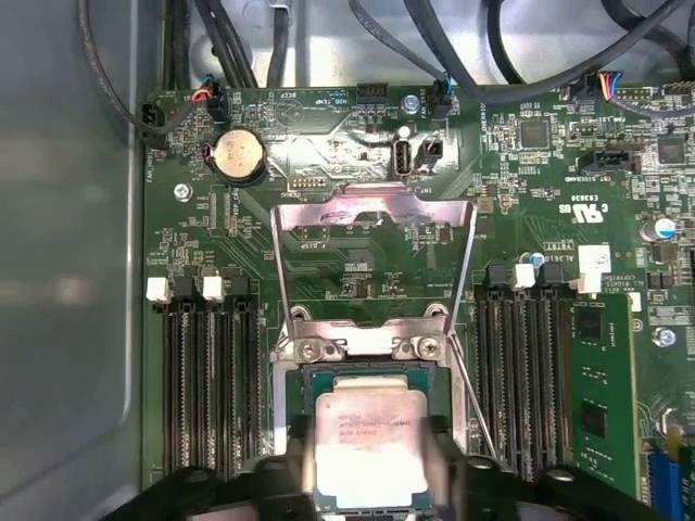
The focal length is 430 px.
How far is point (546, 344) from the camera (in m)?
0.17
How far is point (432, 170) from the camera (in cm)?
17.8
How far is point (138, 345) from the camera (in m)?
0.17
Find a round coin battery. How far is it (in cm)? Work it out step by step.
Pixel: (237, 155)
Opposite edges: (220, 133), (255, 181)
Size in pixels = sqrt((255 - 220)^2 + (181 - 133)^2) = 59 px
Real size ≈ 2.4 cm
Depth = focal length * real size / size in pixels = 430 * 2.4 / 59 = 17.5 cm
